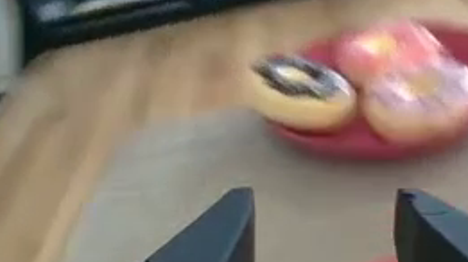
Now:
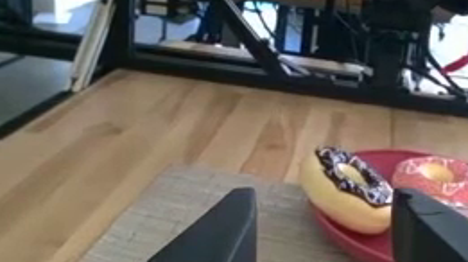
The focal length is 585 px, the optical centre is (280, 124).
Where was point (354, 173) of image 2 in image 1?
[297, 74]
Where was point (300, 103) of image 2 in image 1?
[230, 20]
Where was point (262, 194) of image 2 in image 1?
[219, 125]
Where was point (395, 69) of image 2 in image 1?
out of view
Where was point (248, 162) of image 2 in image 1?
[196, 99]
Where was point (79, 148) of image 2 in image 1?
[28, 146]
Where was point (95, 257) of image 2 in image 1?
[77, 248]
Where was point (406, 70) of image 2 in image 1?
out of view
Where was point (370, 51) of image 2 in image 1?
out of view
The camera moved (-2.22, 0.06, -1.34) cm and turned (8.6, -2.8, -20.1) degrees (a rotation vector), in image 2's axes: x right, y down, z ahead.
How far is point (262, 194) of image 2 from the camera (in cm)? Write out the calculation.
In image 1: (219, 125)
Lens distortion: small
Corrected for the turn = (219, 125) rotated by (-8.6, 2.8, 20.1) degrees = (235, 195)
Parallax in x = 235 - 262 = -27 px
Pixels from centre = 235 - 280 = -45 px
Depth = (focal length × move right - pixels from centre × move ahead) / parallax = (585 × (-2.22) - (-45) × (-1.34)) / (-27) = (-1298.7 - 60.3) / (-27) = -1359 / (-27) = 50.3 cm
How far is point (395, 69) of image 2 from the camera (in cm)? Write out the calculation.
In image 1: out of view, so can't triangulate
Depth ≈ 74.8 cm
